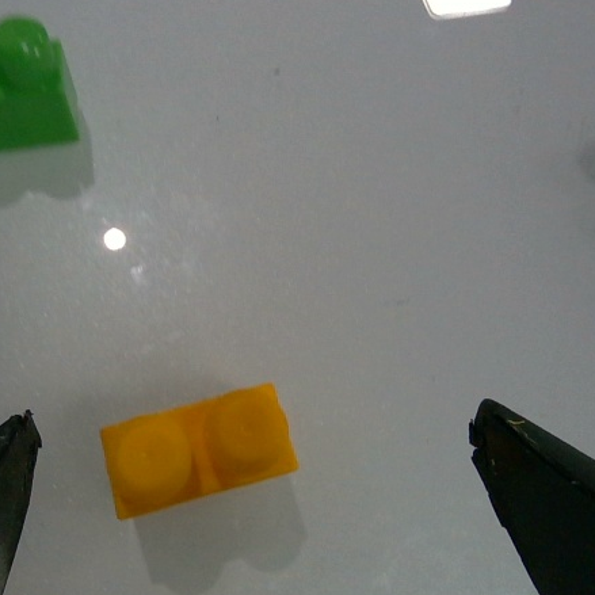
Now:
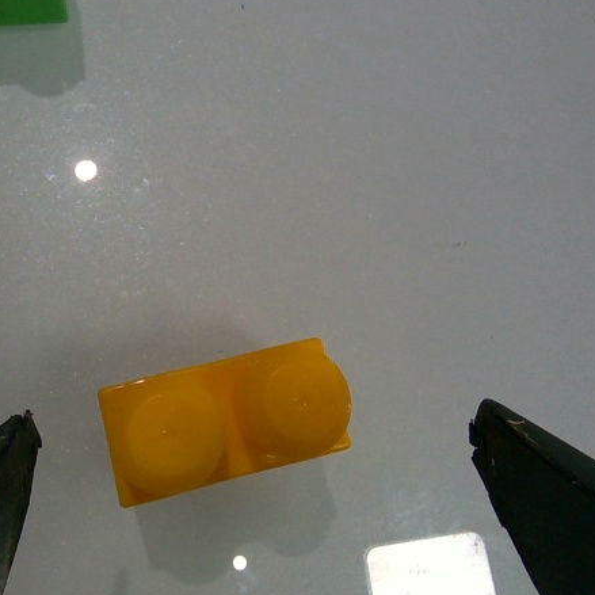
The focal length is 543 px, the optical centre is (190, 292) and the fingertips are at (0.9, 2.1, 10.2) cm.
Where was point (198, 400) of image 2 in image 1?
[171, 431]
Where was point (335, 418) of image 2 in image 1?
[274, 441]
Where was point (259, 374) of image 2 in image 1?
[217, 411]
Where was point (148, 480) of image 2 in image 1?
[135, 494]
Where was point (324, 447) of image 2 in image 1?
[267, 466]
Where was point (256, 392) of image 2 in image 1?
[214, 424]
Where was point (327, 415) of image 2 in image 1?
[267, 439]
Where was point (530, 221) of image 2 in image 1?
[463, 281]
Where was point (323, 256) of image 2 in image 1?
[287, 317]
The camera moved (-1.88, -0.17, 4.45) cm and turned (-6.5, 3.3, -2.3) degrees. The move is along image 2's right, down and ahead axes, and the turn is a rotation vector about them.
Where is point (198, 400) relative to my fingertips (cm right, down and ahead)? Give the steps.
In image 1: (171, 431)
Lens distortion: small
Without the rotation = (171, 431) rotated by (6.5, -3.3, 2.3) degrees = (136, 366)
Disparity in x = 136 - 198 = -62 px
Pixels from centre = 136 - 190 = -54 px
Depth = (focal length * move right - pixels from centre * move ahead) / disparity = (543 * (-1.88) - (-54) * 4.45) / (-62) = (-1020.84 - (-240.3)) / (-62) = -780.54 / (-62) = 12.6 cm
Right of the camera = (x - centre x) * depth / focal length = (198 - 190) * 12.6 / 543 = 0.2 cm
Down from the camera = (y - centre y) * depth / focal length = (400 - 292) * 12.6 / 543 = 2.5 cm
Offset = (right, down, depth) - fingertips = (0.2, 2.5, 12.6) - (0.9, 2.1, 10.2) = (-0.7, 0.4, 2.4) cm
Is that point where the fingertips would close? no
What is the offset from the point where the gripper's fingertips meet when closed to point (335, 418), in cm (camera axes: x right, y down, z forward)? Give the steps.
In image 1: (274, 441)
Lens distortion: small
Without the rotation = (274, 441) rotated by (6.5, -3.3, 2.3) degrees = (236, 378)
Disparity in x = 236 - 335 = -99 px
Pixels from centre = 236 - 190 = 46 px
Depth = (focal length * move right - pixels from centre * move ahead) / disparity = (543 * (-1.88) - 46 * 4.45) / (-99) = (-1020.84 - 204.7) / (-99) = -1225.54 / (-99) = 12.4 cm
Right of the camera = (x - centre x) * depth / focal length = (335 - 190) * 12.4 / 543 = 3.3 cm
Down from the camera = (y - centre y) * depth / focal length = (418 - 292) * 12.4 / 543 = 2.9 cm
Offset = (right, down, depth) - fingertips = (3.3, 2.9, 12.4) - (0.9, 2.1, 10.2) = (2.4, 0.8, 2.2) cm
Is that point where the fingertips would close? maybe
